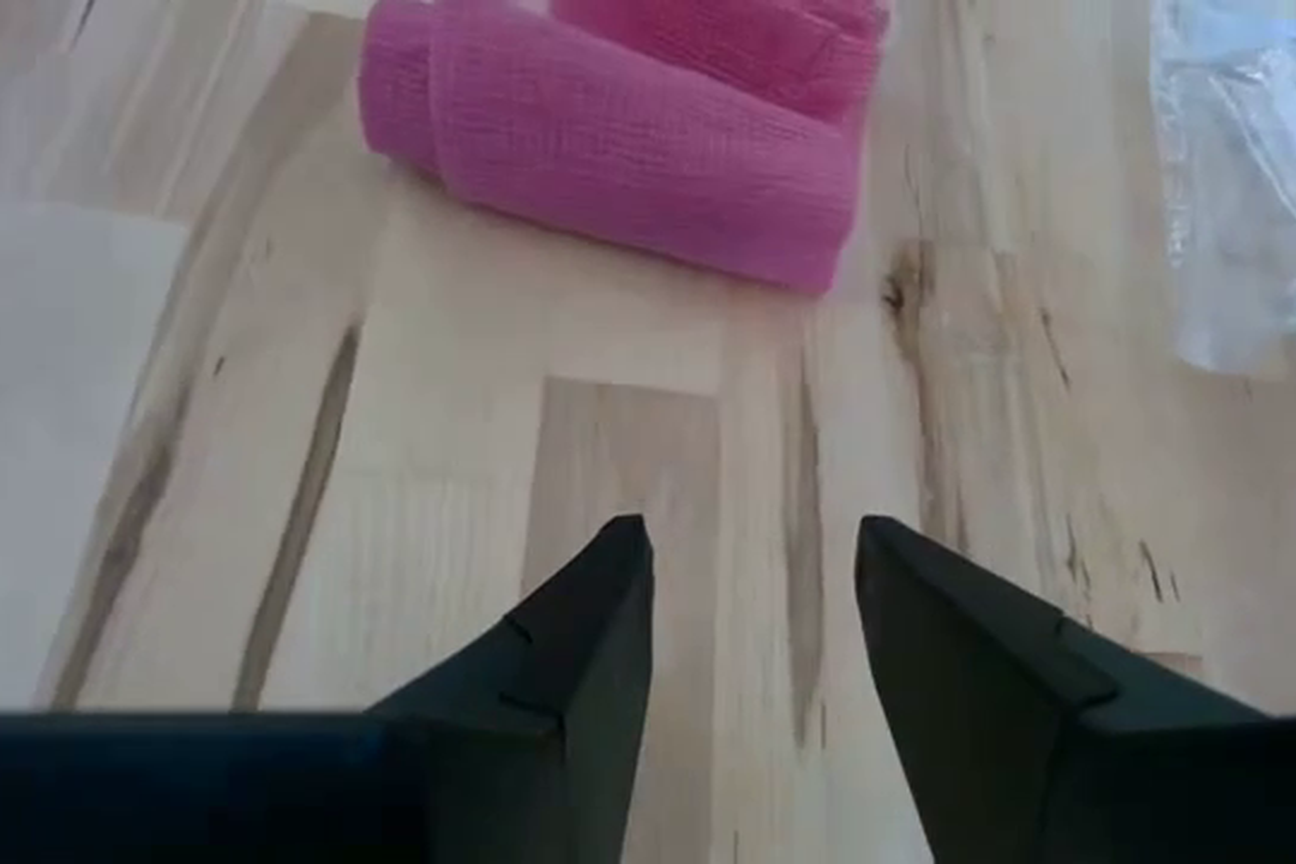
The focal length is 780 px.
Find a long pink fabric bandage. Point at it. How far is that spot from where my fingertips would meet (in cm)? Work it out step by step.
Where the fingertips would meet: pixel (761, 559), depth ≈ 10.9 cm
Long pink fabric bandage: pixel (574, 133), depth ≈ 17.7 cm
Ahead = object depth − fingertip depth = 17.7 − 10.9 = 6.8 cm
Right of the fingertips ≈ -3.6 cm
Down from the fingertips ≈ -8.6 cm
Total distance = √(ahead² + right² + down²) = √(6.8² + (-3.6)² + (-8.6)²) = 11.5 cm
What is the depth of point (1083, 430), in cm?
21.1
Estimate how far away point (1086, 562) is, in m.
0.197
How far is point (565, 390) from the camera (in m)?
0.187
